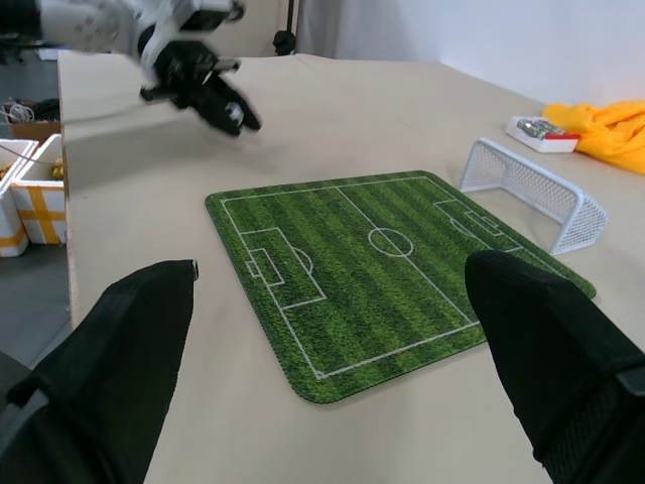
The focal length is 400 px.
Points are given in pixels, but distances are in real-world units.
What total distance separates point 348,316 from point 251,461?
9.6 centimetres

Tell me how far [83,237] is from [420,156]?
1.131ft

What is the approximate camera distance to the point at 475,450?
0.174 metres

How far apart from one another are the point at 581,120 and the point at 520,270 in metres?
0.590

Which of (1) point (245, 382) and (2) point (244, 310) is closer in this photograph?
(1) point (245, 382)

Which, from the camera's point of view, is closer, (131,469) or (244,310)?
(131,469)

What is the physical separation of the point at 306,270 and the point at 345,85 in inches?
19.88

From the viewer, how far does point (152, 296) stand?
75 mm

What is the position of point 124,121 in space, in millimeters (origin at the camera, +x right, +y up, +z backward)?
(-207, 127, -426)

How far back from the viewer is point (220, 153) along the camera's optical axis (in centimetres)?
39.1

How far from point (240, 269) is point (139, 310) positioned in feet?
0.604

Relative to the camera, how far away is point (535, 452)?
0.076 meters

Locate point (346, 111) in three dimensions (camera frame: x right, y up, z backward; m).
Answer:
(0.040, 0.177, -0.553)

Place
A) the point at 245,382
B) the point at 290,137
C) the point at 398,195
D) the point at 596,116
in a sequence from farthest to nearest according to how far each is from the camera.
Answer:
the point at 596,116
the point at 290,137
the point at 398,195
the point at 245,382

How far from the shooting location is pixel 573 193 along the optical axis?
0.290 metres

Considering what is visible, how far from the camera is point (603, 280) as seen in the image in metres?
0.296

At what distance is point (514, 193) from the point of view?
39.4cm

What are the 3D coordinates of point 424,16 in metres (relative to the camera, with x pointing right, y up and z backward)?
(0.271, 0.562, -1.001)

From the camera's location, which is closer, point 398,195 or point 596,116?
point 398,195

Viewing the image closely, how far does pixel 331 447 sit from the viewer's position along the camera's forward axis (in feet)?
0.550

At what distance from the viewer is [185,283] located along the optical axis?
9.3 cm

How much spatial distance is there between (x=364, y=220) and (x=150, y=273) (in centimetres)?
25.3

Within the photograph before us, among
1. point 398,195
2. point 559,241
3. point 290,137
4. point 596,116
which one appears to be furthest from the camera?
point 596,116
